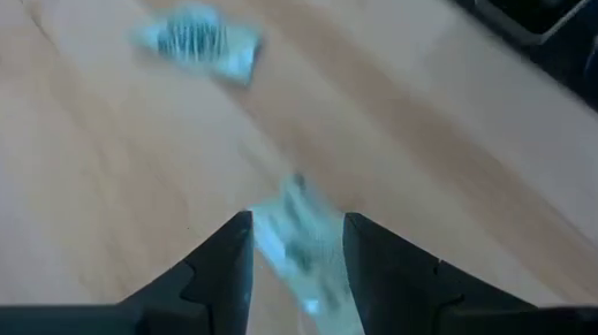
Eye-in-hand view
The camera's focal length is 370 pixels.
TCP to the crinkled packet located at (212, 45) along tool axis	3.4 inches
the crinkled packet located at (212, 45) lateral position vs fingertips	1.4 inches to the left
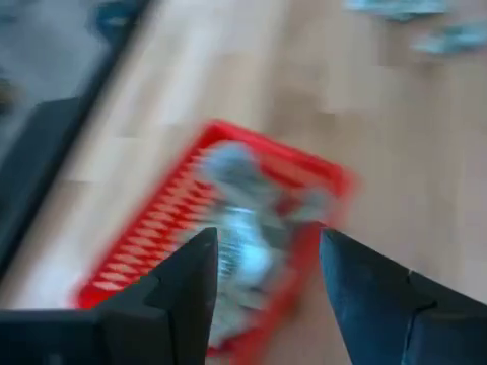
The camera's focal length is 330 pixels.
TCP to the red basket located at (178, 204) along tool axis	4.4 inches
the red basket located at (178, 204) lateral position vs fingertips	2.1 inches to the left
